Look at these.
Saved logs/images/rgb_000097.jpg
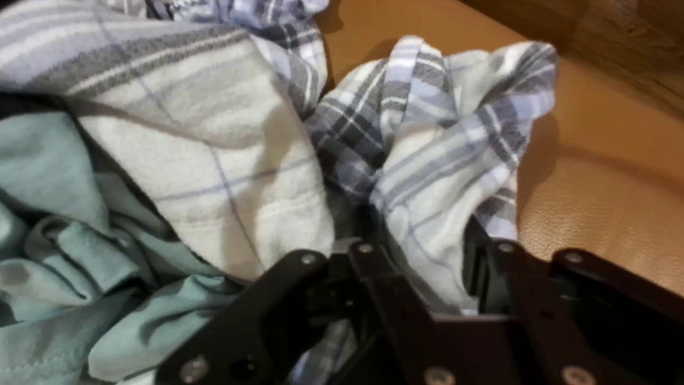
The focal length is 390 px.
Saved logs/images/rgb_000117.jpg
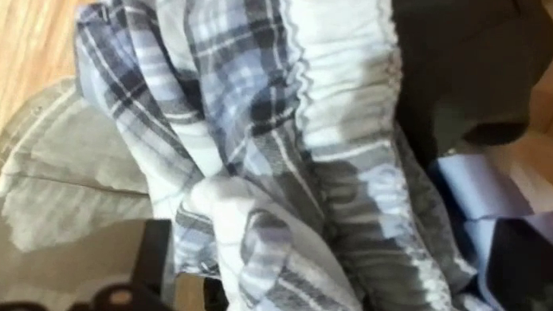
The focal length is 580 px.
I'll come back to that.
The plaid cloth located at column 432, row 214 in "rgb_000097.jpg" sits 5.5 inches from the camera.
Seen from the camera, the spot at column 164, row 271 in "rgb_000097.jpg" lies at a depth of 6.2 inches.
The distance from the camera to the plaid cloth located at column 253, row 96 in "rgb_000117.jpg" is 8.2 inches.
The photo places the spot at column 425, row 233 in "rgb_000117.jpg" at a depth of 8.1 inches.
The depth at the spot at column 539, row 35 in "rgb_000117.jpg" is 14.7 inches.
